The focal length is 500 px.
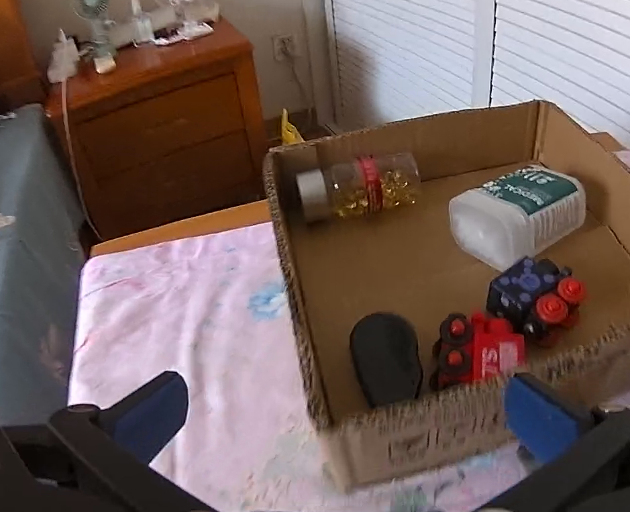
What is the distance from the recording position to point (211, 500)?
0.842ft

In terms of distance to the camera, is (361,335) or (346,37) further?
(346,37)

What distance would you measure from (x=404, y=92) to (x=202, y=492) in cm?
109.0

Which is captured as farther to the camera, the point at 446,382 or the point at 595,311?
the point at 595,311

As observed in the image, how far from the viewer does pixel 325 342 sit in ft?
1.026

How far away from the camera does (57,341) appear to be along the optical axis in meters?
0.667

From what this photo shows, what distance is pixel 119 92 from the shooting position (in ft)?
3.208

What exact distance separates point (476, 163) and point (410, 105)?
79.7cm

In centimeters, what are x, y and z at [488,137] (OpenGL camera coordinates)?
(15.2, 10.5, -41.4)

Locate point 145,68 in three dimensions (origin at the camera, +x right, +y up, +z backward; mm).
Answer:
(-372, 405, -992)

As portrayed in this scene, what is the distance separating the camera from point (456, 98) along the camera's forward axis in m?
0.955

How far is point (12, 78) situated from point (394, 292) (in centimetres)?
114.0

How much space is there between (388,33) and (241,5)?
0.496 meters

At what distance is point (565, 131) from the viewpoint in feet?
1.236

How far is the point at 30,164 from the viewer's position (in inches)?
32.43

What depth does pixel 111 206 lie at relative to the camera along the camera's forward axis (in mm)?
1138

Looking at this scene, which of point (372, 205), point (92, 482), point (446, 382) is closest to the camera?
point (92, 482)

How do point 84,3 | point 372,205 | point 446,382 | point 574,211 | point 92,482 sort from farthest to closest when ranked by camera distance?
point 84,3 > point 372,205 > point 574,211 > point 446,382 > point 92,482

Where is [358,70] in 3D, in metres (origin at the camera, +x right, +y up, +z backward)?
(0.121, 0.537, -1.372)

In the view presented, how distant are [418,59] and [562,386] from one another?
0.974 metres

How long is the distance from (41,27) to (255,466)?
1.313 meters

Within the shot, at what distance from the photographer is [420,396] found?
268 millimetres

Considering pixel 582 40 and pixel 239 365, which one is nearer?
pixel 239 365
